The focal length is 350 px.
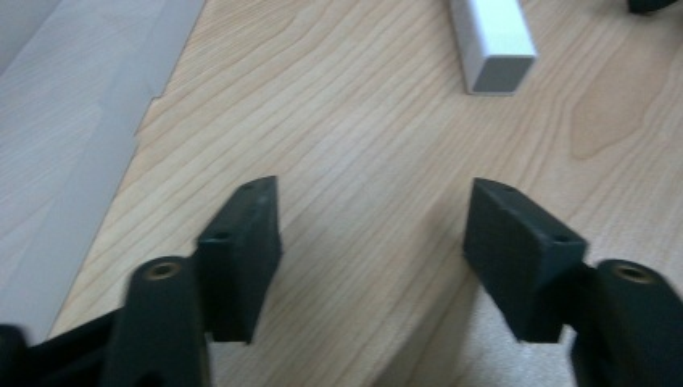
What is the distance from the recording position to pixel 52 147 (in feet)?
0.41

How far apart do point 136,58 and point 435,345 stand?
157mm

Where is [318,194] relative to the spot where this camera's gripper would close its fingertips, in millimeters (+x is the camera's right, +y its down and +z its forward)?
(-17, -7, 2)

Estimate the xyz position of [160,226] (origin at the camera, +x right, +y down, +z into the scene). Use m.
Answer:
(-0.057, 0.010, 0.110)

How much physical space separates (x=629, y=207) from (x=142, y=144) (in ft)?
0.55

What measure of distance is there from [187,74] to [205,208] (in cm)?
6.3

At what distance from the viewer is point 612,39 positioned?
0.15 meters

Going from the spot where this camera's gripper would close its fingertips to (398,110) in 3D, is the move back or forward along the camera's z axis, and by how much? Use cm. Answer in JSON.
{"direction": "forward", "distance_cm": 1.9}

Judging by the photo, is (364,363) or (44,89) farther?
(44,89)

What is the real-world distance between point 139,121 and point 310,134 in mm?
64

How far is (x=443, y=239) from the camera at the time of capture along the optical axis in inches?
4.24

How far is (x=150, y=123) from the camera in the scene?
0.13m

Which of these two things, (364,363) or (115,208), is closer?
(364,363)

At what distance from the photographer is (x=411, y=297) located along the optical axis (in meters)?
0.10

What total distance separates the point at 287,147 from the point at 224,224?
0.06 m

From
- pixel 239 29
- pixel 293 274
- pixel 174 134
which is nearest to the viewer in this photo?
pixel 293 274

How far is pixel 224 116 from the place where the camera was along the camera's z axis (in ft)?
0.43

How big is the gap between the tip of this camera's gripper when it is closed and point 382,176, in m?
0.01

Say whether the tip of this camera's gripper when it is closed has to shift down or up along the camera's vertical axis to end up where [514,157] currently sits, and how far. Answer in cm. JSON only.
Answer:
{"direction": "up", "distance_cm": 2.0}

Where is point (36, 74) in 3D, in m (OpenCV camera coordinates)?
(-0.124, -0.048, 0.140)

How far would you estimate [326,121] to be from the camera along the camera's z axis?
0.13 m

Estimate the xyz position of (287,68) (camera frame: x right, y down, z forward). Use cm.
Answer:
(-2.2, -5.1, 14.3)

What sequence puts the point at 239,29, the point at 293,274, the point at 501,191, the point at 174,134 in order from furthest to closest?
the point at 239,29, the point at 174,134, the point at 293,274, the point at 501,191

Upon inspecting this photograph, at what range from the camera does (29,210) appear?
0.11 metres

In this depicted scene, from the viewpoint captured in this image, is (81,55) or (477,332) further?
(81,55)

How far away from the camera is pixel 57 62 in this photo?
0.14m

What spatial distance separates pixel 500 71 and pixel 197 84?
11.5 centimetres
